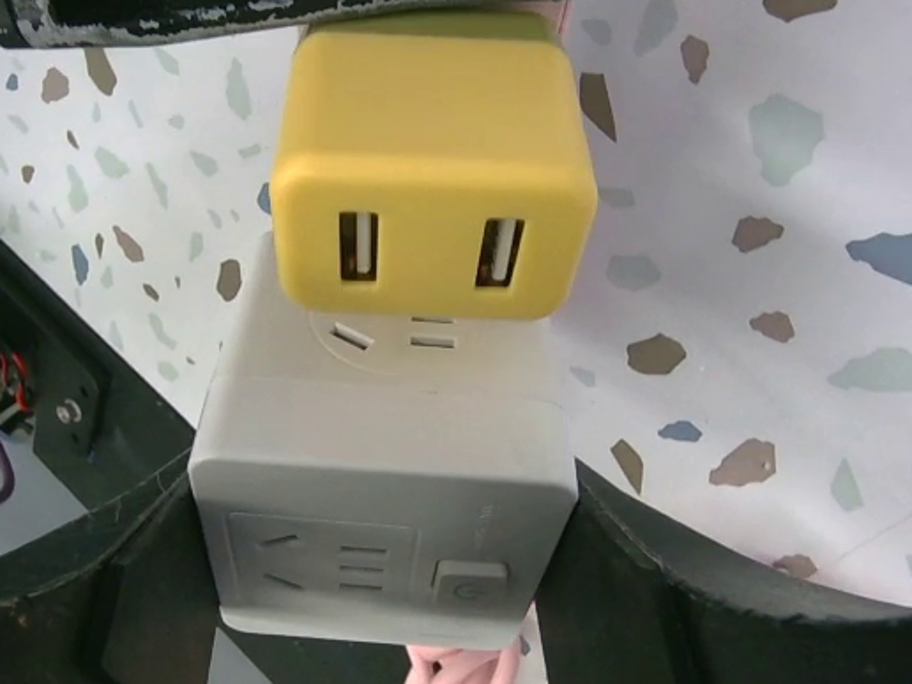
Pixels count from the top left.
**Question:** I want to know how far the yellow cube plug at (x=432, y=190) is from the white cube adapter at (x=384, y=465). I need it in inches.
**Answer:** The distance is about 1.6 inches.

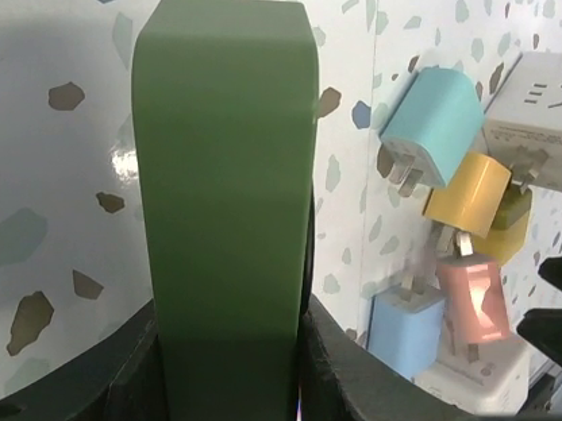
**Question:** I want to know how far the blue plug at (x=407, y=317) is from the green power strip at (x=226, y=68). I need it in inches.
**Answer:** The distance is about 9.0 inches.

